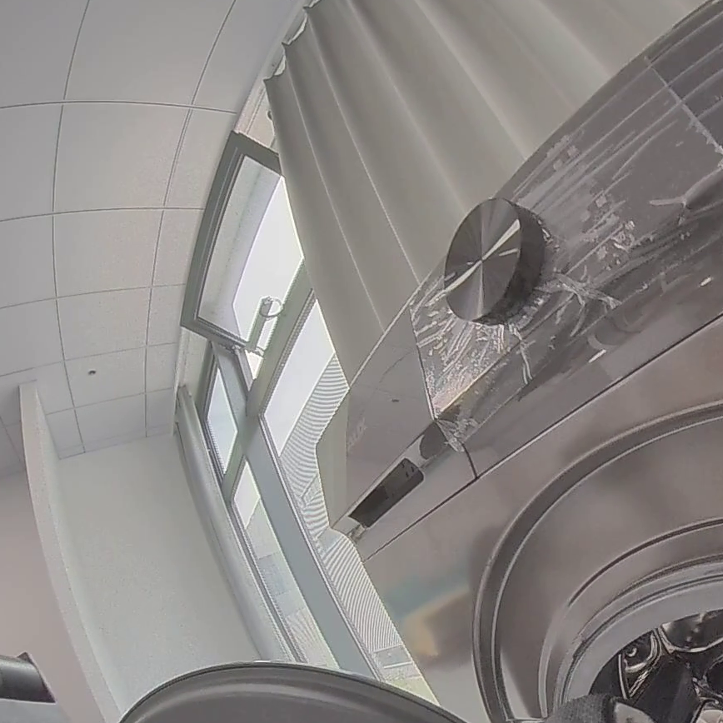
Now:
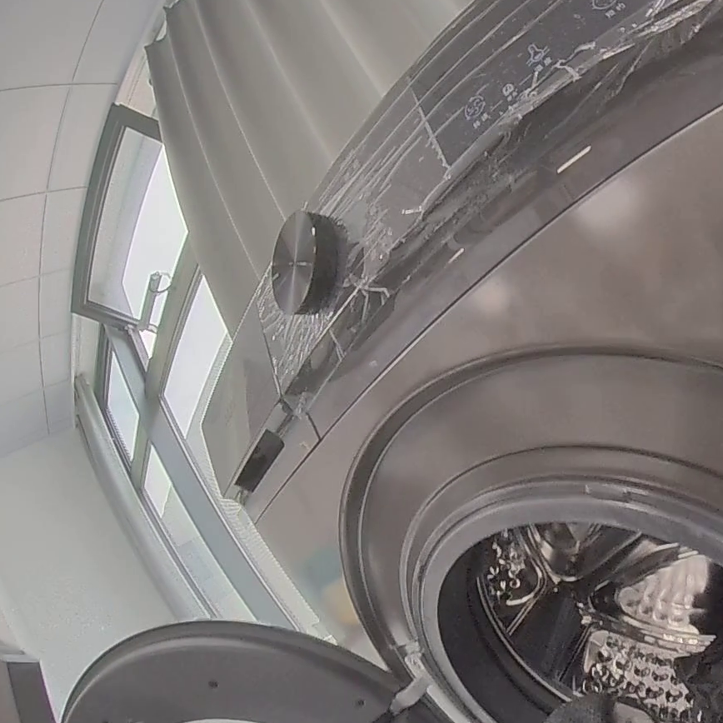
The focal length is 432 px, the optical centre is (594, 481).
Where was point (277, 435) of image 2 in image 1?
[417, 466]
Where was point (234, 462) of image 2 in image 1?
[350, 493]
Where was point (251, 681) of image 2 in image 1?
out of view
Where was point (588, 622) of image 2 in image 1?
[702, 700]
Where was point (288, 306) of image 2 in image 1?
[471, 310]
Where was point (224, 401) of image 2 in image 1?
[351, 421]
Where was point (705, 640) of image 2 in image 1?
out of view
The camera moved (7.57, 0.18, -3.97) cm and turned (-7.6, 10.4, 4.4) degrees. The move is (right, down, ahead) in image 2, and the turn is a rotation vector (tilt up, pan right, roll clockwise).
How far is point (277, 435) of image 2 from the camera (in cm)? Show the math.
Match in image 1: (417, 466)
Lens distortion: too large to triangulate
Depth ≈ 27.8 cm
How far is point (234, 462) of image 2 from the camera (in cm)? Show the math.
Match in image 1: (350, 493)
Lens distortion: too large to triangulate
Depth ≈ 31.2 cm
